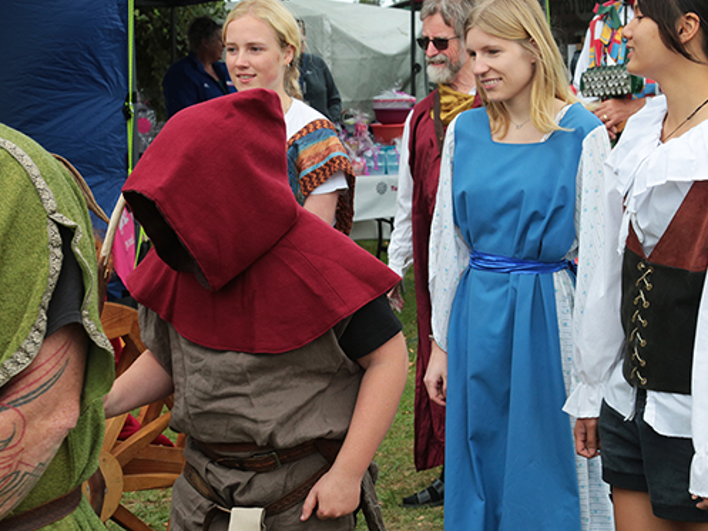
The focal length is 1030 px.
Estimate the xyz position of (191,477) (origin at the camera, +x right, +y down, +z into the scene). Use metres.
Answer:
(-0.37, 0.48, 2.33)

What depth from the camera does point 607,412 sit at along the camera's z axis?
8.08 ft

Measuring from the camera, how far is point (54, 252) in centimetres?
156

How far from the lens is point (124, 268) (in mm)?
3518

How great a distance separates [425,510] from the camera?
4594 millimetres

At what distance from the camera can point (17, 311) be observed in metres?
1.54

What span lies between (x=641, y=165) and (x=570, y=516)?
1.10 m

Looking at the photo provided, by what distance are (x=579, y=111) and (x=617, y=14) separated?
2557 mm

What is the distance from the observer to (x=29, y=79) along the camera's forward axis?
698 centimetres

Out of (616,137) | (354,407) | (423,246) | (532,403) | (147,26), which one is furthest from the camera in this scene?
(147,26)

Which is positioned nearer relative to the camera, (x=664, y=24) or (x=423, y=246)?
(x=664, y=24)

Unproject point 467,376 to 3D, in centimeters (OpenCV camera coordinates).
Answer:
(34, 33, 306)

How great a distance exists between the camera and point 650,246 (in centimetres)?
231

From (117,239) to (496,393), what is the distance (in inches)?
61.6

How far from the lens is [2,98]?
23.1 ft

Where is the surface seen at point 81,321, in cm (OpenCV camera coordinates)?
(-41, 8, 159)

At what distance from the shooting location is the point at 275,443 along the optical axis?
2.13 m

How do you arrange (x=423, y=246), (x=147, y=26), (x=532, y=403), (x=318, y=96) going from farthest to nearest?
(x=147, y=26) → (x=318, y=96) → (x=423, y=246) → (x=532, y=403)

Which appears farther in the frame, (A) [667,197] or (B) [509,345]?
(B) [509,345]

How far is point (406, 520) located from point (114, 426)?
1.65 metres

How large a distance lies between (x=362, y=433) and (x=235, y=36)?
193 centimetres

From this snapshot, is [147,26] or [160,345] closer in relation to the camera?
[160,345]

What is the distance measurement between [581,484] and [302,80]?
6.34 m
